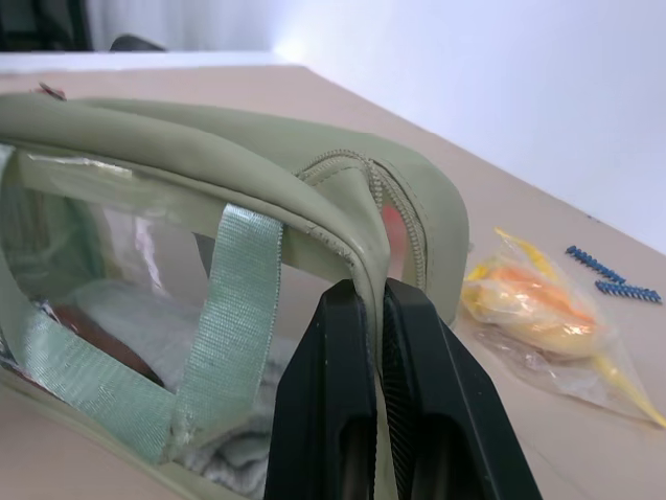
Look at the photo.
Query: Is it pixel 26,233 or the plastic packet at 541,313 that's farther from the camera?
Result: plastic packet at 541,313
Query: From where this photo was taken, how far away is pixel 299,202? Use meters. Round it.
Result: 0.10
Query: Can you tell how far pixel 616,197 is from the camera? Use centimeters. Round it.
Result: 52
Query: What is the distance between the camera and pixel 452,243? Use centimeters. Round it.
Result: 13
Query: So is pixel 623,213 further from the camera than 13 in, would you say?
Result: Yes.
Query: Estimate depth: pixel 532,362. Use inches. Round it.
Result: 12
